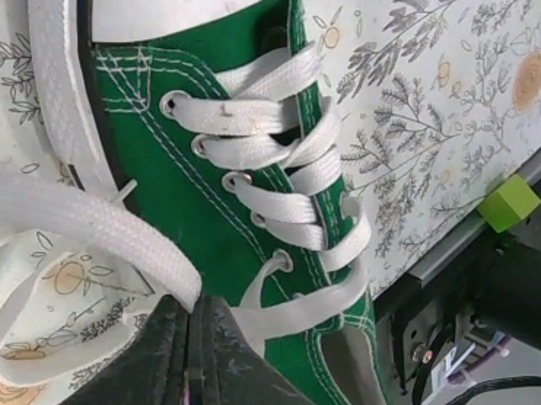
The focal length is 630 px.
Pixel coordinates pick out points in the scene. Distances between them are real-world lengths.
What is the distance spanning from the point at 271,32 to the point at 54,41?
0.213ft

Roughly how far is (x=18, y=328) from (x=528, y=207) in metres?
0.345

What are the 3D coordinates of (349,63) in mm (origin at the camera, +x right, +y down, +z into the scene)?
(35, -63, 295)

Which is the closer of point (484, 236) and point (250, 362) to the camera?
point (250, 362)

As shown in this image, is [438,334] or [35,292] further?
[438,334]

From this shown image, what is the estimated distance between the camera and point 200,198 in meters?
0.204

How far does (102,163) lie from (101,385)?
0.111 m

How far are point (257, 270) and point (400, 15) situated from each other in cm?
15.8

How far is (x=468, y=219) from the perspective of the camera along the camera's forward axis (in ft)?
1.456

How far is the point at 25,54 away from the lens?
0.184 metres

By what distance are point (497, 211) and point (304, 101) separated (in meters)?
0.286

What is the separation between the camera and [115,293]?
0.776 ft

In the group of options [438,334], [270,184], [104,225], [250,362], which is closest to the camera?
[250,362]

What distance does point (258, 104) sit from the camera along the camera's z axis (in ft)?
0.605

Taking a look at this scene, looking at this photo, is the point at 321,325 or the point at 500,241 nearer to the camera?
the point at 321,325

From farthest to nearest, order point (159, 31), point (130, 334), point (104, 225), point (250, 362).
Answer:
point (130, 334)
point (159, 31)
point (104, 225)
point (250, 362)

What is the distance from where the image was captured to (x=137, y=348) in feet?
0.332

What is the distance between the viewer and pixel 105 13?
0.163m

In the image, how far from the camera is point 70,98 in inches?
6.85

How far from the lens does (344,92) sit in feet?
0.982

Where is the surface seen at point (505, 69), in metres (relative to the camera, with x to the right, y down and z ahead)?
(0.142, -0.081, 0.404)

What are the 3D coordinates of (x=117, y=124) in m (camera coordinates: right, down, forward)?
(-0.045, -0.023, 0.180)

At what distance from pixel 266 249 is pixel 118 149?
0.064 m
